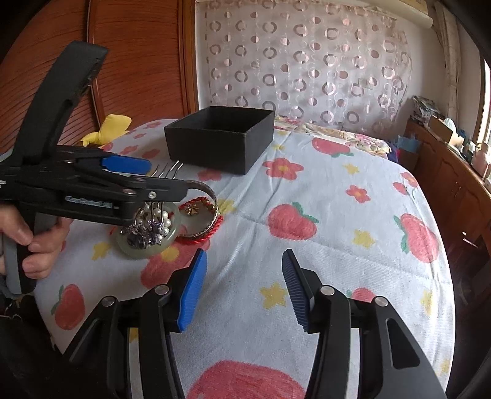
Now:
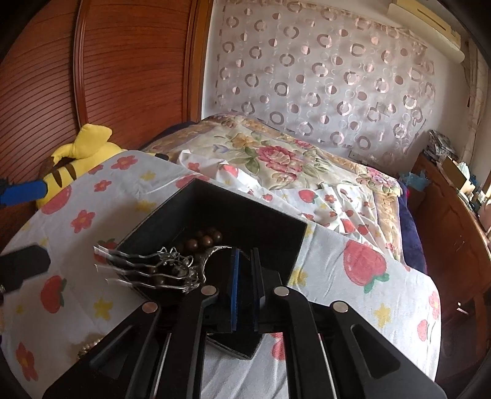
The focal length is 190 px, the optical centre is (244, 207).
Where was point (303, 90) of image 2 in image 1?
[288, 77]
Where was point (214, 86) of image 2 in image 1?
[207, 86]
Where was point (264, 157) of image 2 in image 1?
hidden
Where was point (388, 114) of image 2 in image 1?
[370, 87]
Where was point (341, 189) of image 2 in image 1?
hidden
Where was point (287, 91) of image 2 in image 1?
[275, 81]
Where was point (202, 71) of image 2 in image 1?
[195, 74]
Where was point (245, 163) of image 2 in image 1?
hidden
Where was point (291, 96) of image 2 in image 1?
[279, 85]
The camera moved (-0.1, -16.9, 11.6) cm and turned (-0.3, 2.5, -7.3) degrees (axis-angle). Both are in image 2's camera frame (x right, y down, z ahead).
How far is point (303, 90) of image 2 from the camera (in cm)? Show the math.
Same point in image 1: (288, 77)
Lens distortion: too large to triangulate
Depth by eye ≈ 150.4 cm
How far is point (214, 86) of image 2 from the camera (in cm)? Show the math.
Same point in image 1: (207, 86)
Lens distortion: too large to triangulate
Depth by eye ≈ 180.8 cm
